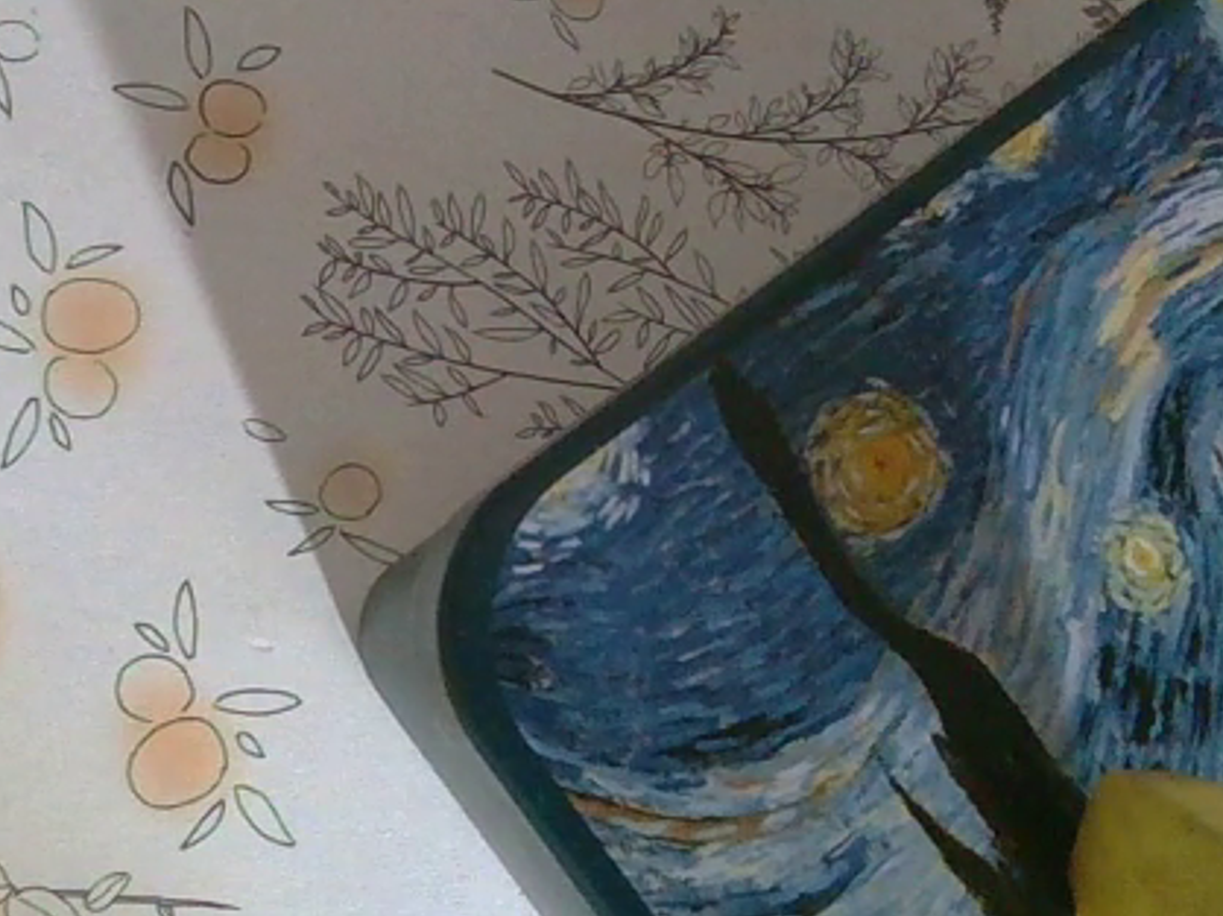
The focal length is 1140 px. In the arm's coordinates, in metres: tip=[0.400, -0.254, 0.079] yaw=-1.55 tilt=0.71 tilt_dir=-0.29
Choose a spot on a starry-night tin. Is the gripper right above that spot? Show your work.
Starry-night tin: pixel (1084, 384)
Spot straight below the gripper: (500, 849)
Offset right in the picture ≈ 0.051 m
Offset up in the picture ≈ 0.038 m
Picture right, in the arm's axes = (cos(yaw), sin(yaw)) = (cos(-1.55), sin(-1.55)) = (0.021, -1.000)
Picture up, in the arm's axes = (-sin(yaw), cos(yaw)) = (1.000, 0.021)
Move = offset right × picture right + offset up × picture up = 0.051 × (0.021, -1.000) + 0.038 × (1.000, 0.021) = (0.039, -0.050) m
Goal = tip + move = (0.400, -0.254) + (0.039, -0.050) = (0.439, -0.304) m
Length of the move = √(0.039² + (-0.050)²) = 0.063 m
Lined up (within 0.02 m)? 0.063 ≥ 0.02, so no
